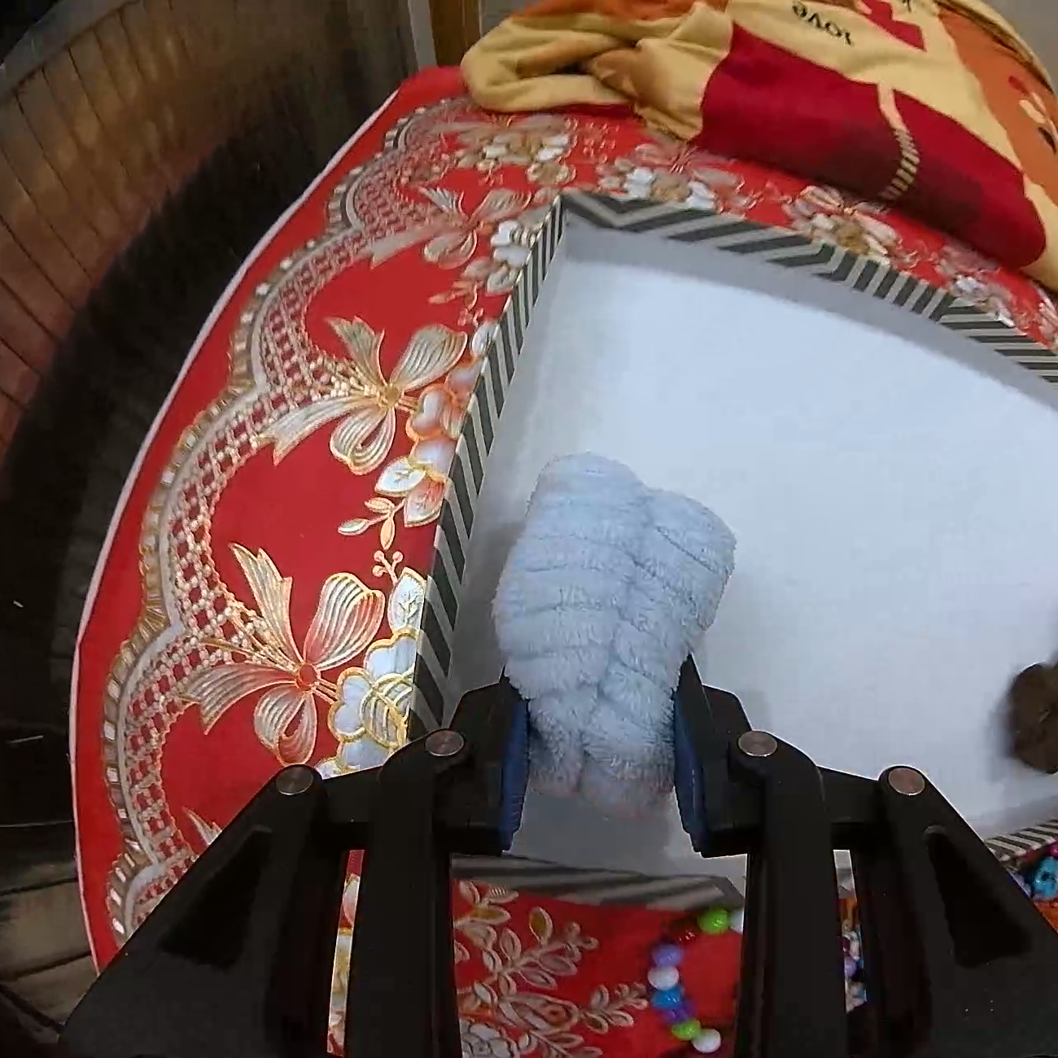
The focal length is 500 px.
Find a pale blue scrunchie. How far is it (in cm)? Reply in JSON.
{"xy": [614, 578], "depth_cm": 10.6}
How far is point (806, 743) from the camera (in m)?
0.140
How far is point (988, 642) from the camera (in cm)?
15.4
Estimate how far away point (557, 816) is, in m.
0.130
